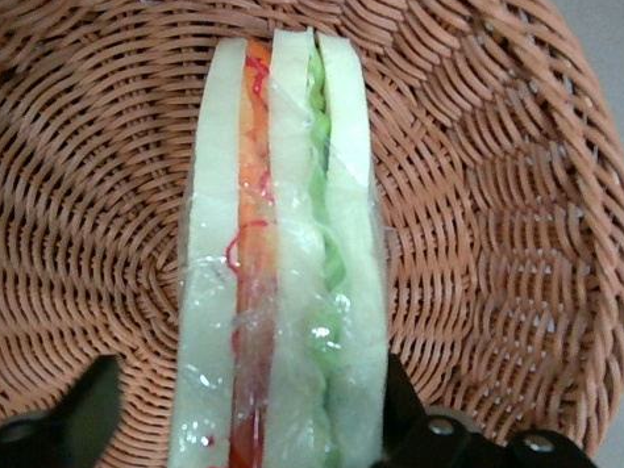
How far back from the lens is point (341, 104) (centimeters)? 14.8 cm
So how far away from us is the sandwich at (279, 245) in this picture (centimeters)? 12.4 cm
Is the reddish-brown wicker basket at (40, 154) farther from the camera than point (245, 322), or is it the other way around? the reddish-brown wicker basket at (40, 154)
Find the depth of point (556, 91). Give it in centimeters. 14.5 cm
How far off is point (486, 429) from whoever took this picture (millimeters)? 202 mm
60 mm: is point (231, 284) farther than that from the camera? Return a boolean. true
